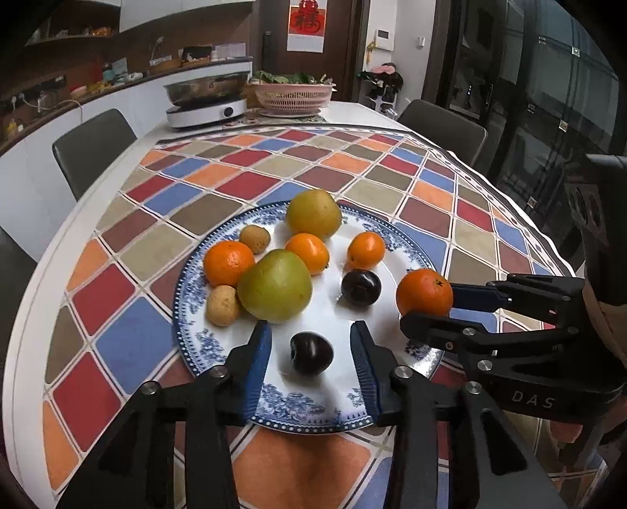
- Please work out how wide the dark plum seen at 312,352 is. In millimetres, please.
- About 25 mm
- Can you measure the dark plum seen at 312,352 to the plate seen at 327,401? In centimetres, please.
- About 3 cm
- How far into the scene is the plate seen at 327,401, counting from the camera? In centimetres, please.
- About 13 cm
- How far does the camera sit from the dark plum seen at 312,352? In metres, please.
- About 0.13 m
